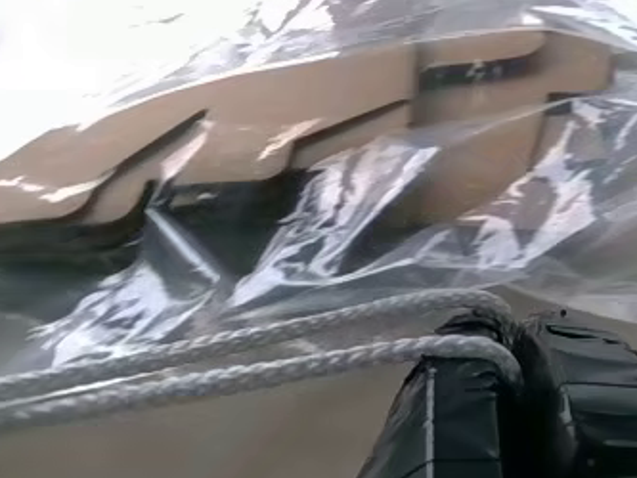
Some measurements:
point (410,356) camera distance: 8 centimetres.
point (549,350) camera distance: 8 centimetres.
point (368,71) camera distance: 19 centimetres.
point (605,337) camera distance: 8 centimetres.
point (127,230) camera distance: 17 centimetres.
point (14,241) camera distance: 18 centimetres.
